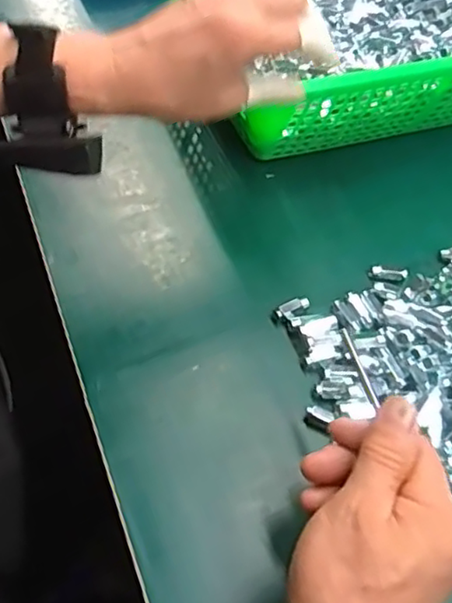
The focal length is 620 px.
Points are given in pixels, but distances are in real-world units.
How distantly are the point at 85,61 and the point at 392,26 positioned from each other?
1.164 feet

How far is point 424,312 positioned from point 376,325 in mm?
38

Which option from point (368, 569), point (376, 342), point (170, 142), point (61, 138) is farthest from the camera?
point (170, 142)

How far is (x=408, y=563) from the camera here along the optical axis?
11.84 inches

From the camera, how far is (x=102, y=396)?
0.425 m

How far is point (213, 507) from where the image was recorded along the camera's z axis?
1.268 feet

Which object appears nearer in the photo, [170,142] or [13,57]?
[13,57]

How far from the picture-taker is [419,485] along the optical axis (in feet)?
1.055

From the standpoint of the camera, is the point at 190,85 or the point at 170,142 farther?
the point at 170,142

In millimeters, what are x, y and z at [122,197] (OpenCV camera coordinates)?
(-87, -89, 514)

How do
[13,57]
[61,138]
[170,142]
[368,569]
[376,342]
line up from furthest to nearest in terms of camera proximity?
[170,142] > [376,342] > [61,138] > [13,57] > [368,569]

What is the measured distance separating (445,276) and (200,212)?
0.201 metres

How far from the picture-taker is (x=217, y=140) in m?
0.569

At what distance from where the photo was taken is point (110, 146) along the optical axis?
541mm

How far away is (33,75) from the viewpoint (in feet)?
1.125

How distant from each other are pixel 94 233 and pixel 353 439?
25.5 cm

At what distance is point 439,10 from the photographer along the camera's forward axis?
1.909 feet

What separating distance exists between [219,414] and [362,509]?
5.27 inches

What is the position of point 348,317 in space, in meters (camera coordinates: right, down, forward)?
(0.089, 0.009, 0.466)

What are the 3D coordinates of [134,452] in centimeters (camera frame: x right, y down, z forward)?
(-5.7, 9.0, 40.6)

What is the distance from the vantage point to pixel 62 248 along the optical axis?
48.0 centimetres

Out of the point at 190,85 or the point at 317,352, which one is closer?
the point at 190,85

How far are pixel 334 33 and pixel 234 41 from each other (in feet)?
0.786
